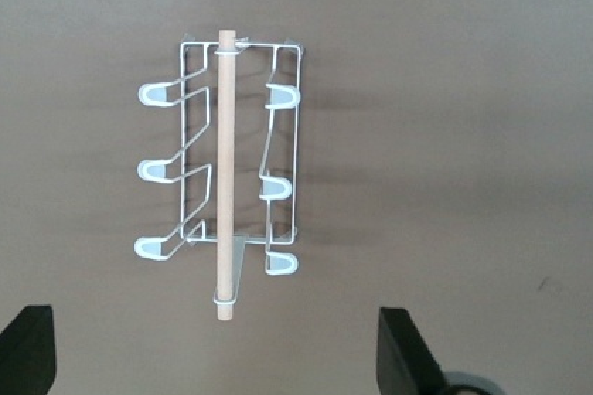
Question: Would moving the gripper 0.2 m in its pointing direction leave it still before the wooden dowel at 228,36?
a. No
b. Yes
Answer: b. Yes

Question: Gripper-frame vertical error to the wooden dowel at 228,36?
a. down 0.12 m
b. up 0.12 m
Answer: b. up 0.12 m

